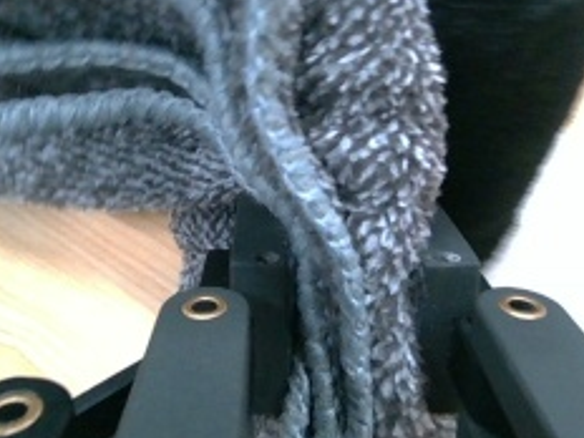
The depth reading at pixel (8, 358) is 20cm.
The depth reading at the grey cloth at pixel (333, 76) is 8cm.
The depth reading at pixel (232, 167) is 9cm.
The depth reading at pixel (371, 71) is 8cm.
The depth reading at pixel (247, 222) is 9cm.
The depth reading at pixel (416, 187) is 8cm.
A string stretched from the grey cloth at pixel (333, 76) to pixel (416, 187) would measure 2cm.
